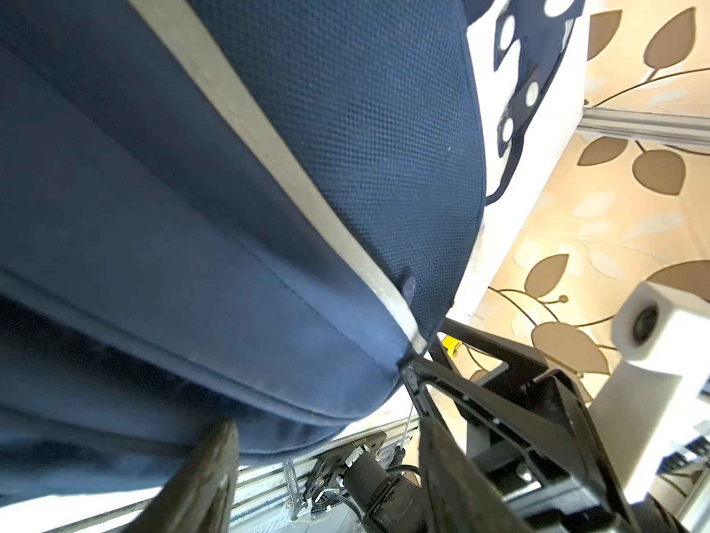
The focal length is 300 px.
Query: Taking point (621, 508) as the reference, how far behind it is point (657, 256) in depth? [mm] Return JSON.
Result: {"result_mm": 466}
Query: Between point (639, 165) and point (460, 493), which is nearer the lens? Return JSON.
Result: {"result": "point (460, 493)"}
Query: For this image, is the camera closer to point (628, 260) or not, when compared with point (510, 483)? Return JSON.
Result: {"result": false}
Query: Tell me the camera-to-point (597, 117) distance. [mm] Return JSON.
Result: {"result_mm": 676}
